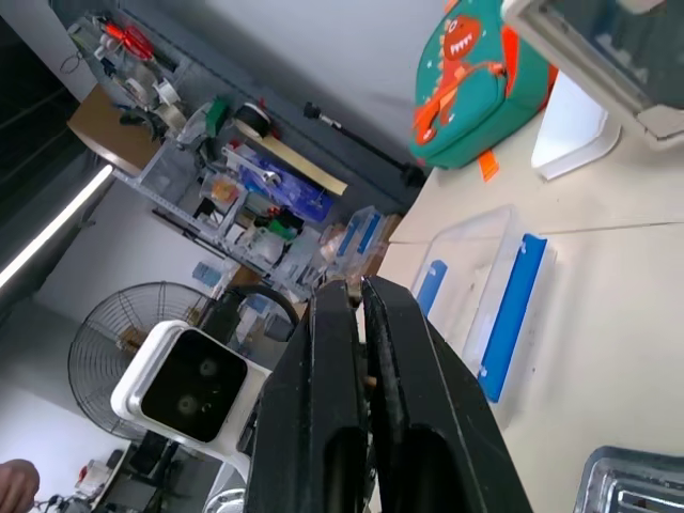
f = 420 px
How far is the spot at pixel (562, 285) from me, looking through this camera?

36.2cm

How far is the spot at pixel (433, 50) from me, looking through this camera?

71.9cm

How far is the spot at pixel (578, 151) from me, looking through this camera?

41.6cm

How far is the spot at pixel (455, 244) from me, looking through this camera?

52.2cm

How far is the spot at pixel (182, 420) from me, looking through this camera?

19.1cm

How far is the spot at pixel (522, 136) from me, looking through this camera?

57.2cm

